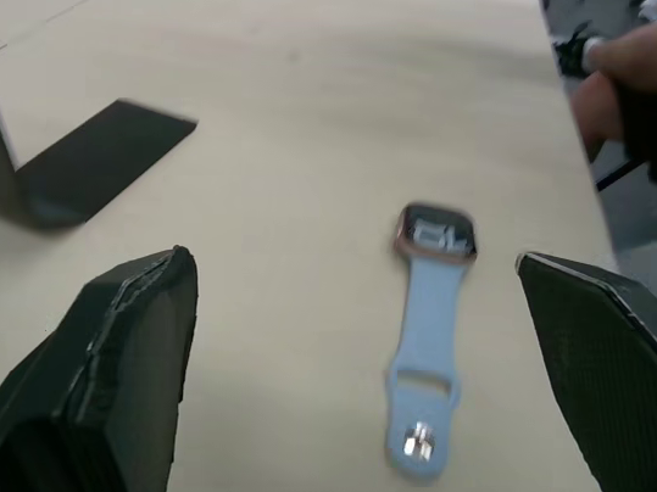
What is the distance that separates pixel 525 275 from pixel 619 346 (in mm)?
32

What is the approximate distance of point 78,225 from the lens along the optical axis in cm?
22.1

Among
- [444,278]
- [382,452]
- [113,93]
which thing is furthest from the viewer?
[113,93]

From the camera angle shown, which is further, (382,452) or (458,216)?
(458,216)

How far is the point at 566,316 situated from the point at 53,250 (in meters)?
0.21

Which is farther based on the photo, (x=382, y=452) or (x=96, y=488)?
(x=382, y=452)

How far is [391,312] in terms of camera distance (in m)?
0.20

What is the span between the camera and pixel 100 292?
0.227 feet

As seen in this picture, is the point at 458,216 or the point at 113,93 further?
the point at 113,93

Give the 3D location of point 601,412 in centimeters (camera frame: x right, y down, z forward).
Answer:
(4.2, 2.5, 7.4)

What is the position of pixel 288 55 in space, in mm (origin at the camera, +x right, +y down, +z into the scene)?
(-33, -154, 381)

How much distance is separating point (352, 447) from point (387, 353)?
4.1 centimetres

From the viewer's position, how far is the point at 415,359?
0.19 meters

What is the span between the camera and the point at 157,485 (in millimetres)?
69

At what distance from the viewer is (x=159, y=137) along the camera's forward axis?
281 millimetres

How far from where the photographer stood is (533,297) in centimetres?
9.8

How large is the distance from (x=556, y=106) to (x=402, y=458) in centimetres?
32.9

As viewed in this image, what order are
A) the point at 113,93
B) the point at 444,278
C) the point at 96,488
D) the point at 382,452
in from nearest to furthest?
the point at 96,488
the point at 382,452
the point at 444,278
the point at 113,93

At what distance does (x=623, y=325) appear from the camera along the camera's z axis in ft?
0.23

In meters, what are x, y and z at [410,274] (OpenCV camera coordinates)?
(0.036, 0.013, 0.217)

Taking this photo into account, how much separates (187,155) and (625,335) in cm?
24.8

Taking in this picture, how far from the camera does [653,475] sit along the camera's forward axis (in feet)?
0.21
